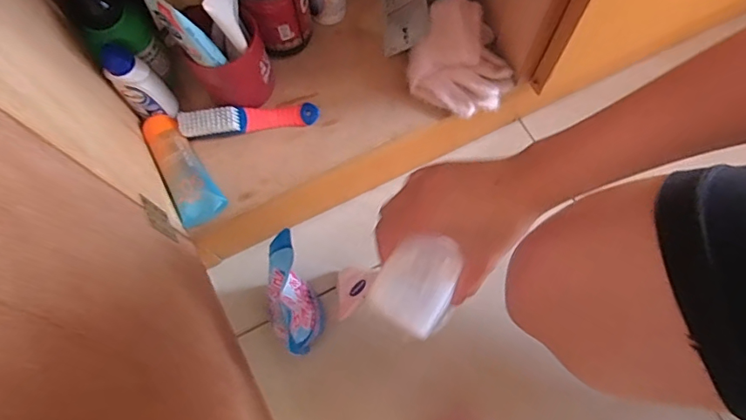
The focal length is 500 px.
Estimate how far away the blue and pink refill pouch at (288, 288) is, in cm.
55.7
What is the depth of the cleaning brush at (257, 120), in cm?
56.4
